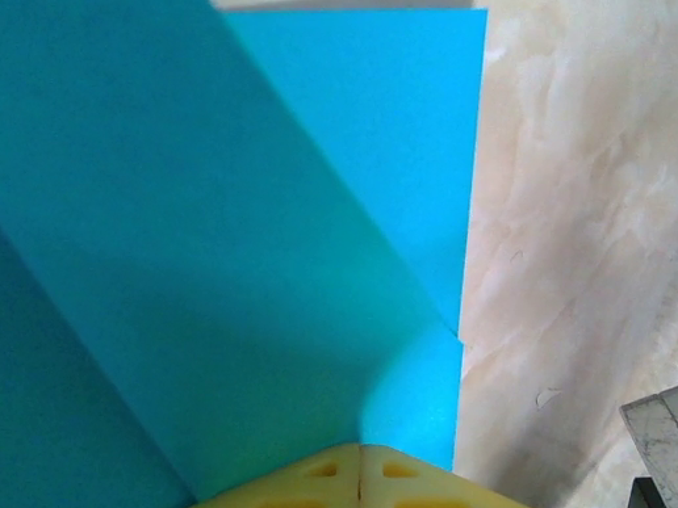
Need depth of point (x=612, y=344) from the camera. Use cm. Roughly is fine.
17 centimetres
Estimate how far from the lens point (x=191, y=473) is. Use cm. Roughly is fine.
7 centimetres
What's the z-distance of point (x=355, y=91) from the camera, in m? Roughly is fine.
0.07 metres
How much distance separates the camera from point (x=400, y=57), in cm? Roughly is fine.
7 centimetres
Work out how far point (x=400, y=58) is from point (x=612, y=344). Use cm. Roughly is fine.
15 centimetres
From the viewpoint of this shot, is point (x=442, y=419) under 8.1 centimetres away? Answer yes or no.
no
